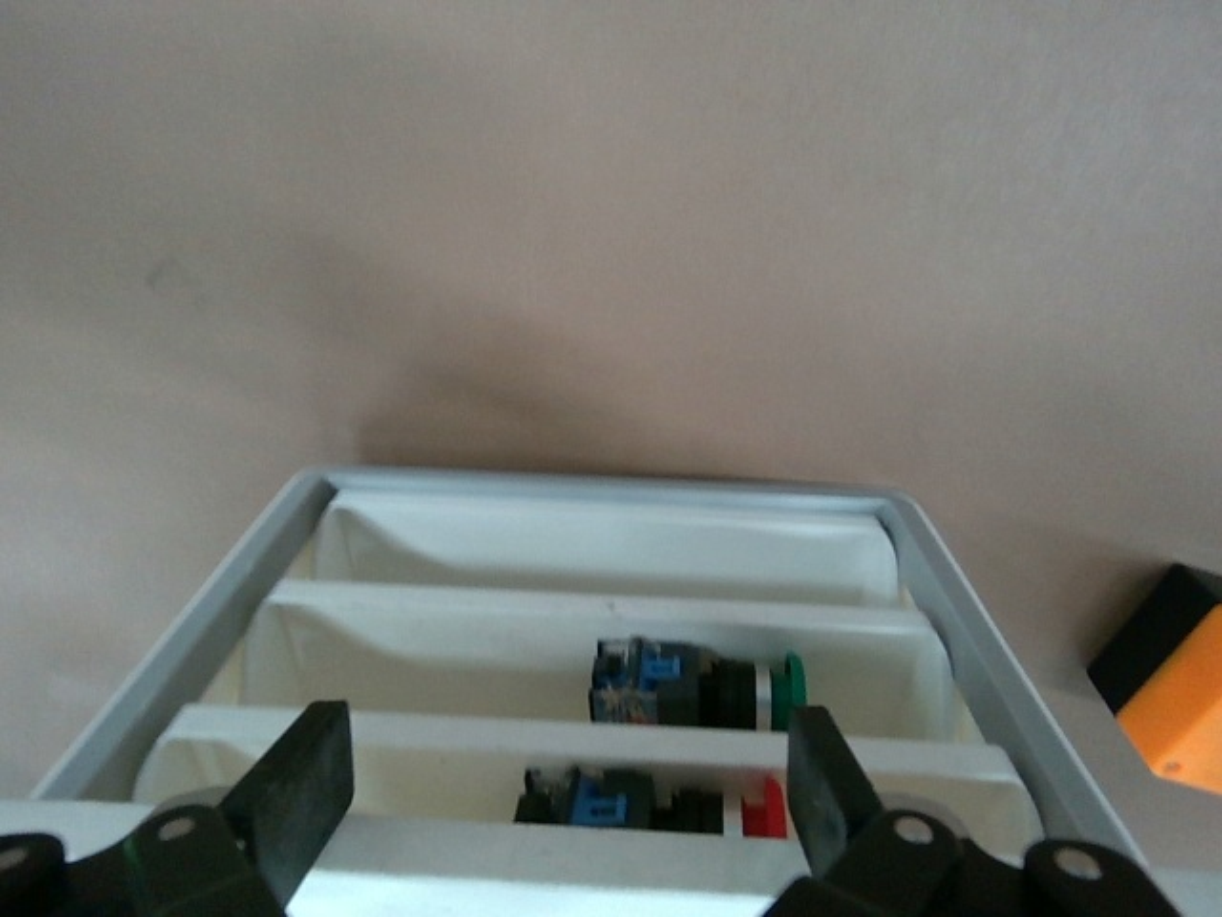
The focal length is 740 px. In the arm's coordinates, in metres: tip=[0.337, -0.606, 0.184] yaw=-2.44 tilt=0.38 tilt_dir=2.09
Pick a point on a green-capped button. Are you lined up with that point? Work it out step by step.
Green-capped button: at (707, 688)
Where the gripper would land: (622, 412)
Offset right in the image ≈ 0.036 m
Offset up in the image ≈ -0.064 m
Image right, in the arm's axes = (cos(yaw), sin(yaw)) = (cos(-2.44), sin(-2.44)) = (-0.764, -0.645)
Image up, in the arm's axes = (-sin(yaw), cos(yaw)) = (0.645, -0.764)
Move = offset right × image right + offset up × image up = 0.036 × (-0.764, -0.645) + (-0.064) × (0.645, -0.764) = (-0.069, 0.026) m
New position = tip + move = (0.337, -0.606) + (-0.069, 0.026) = (0.268, -0.580) m
Distance to move = √((-0.069)² + 0.026²) = 0.074 m
Lined up (within 0.02 m)? 0.074 ≥ 0.02, so no
